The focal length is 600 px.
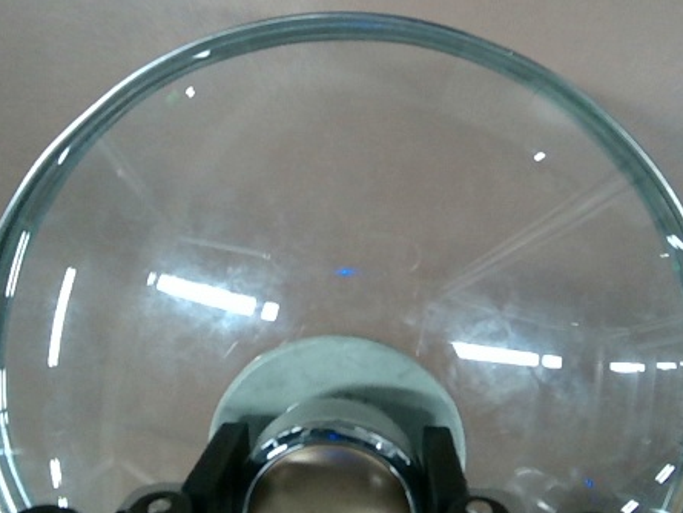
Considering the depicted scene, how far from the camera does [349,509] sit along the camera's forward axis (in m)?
0.133

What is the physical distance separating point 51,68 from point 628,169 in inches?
11.31

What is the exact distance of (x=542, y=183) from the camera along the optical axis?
0.261 m

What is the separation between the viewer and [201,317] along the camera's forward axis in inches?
10.46

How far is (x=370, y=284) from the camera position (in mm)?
274

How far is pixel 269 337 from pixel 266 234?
0.047m

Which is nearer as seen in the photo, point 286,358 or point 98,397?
point 286,358

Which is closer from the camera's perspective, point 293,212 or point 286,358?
point 286,358

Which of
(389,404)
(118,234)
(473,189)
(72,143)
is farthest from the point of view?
(473,189)

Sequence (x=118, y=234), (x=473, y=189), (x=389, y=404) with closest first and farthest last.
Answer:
(x=389, y=404)
(x=118, y=234)
(x=473, y=189)

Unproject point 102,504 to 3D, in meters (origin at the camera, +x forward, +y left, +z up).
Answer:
(0.242, 0.095, -0.099)

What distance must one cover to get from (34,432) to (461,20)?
25.0 centimetres

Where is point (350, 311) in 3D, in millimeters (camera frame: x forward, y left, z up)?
(275, -5, -25)

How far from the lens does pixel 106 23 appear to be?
0.306 m

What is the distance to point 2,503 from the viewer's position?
200 mm

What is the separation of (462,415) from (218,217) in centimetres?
14.2

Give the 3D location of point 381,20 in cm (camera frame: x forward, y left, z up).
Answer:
(17.3, -1.2, 6.9)

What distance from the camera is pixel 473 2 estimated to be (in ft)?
0.912

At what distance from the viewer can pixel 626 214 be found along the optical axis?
0.258 m

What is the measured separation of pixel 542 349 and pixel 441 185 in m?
0.088

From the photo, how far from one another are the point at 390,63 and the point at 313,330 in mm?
123

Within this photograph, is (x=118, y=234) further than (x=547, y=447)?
No

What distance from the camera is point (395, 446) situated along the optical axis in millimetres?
134
